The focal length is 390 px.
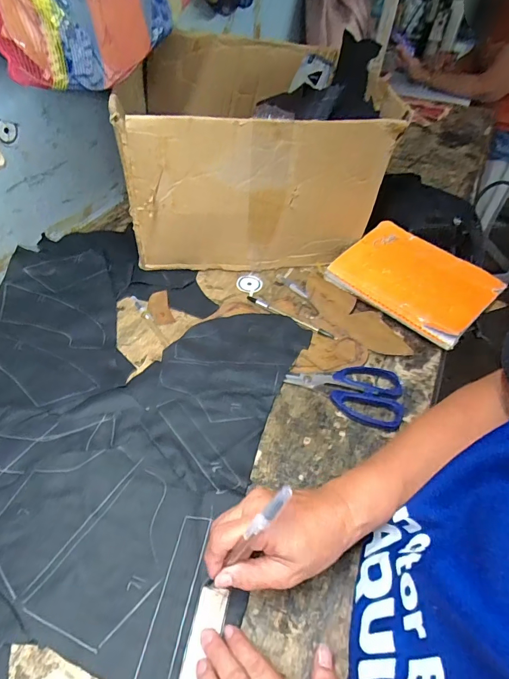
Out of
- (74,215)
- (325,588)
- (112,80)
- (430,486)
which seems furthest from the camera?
(74,215)

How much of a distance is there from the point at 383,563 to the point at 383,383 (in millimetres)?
226

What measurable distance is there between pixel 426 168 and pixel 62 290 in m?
0.81

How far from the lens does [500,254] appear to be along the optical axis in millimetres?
1935

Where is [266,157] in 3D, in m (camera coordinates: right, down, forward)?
(0.012, -0.221, 0.472)

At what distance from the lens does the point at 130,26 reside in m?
0.43

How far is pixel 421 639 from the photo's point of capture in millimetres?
263

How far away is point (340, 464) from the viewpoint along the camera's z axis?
0.43 m

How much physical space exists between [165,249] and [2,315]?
9.70 inches

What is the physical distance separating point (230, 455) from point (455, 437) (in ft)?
0.69

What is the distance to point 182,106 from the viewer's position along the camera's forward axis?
0.76m

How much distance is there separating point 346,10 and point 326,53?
70.6 centimetres

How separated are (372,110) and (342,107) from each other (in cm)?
5.9

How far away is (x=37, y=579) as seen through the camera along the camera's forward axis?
0.33 metres

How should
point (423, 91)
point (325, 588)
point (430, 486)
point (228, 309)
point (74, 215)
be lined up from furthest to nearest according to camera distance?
point (423, 91)
point (74, 215)
point (228, 309)
point (325, 588)
point (430, 486)

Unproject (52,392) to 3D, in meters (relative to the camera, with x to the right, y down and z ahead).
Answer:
(-0.241, 0.062, 0.449)

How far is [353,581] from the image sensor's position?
0.35m

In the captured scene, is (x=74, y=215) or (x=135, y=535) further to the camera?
(x=74, y=215)

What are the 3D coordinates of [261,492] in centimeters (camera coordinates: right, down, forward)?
(0.4, 11.8, 31.2)

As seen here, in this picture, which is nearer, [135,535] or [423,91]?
[135,535]

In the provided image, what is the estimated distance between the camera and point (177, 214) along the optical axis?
51.8 cm

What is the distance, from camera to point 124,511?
0.38m
